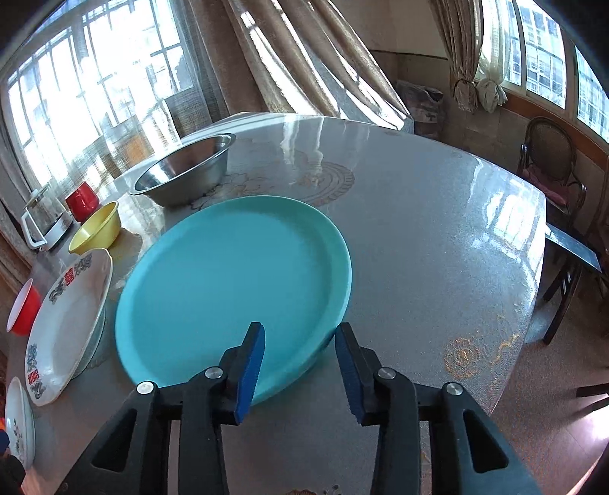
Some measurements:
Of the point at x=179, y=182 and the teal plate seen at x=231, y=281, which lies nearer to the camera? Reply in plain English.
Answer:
Of the point at x=179, y=182 and the teal plate seen at x=231, y=281, the shallower in depth is the teal plate seen at x=231, y=281.
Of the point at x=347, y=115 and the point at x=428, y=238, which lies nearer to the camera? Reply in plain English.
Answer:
Of the point at x=347, y=115 and the point at x=428, y=238, the shallower in depth is the point at x=428, y=238.
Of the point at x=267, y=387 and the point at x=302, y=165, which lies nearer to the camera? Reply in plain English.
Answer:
Of the point at x=267, y=387 and the point at x=302, y=165, the shallower in depth is the point at x=267, y=387.
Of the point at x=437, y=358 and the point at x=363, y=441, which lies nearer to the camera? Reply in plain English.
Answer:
Of the point at x=437, y=358 and the point at x=363, y=441, the shallower in depth is the point at x=363, y=441.
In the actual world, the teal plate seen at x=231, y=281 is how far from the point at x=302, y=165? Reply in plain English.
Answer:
From the teal plate seen at x=231, y=281 to the point at x=302, y=165 it is 0.192 m.
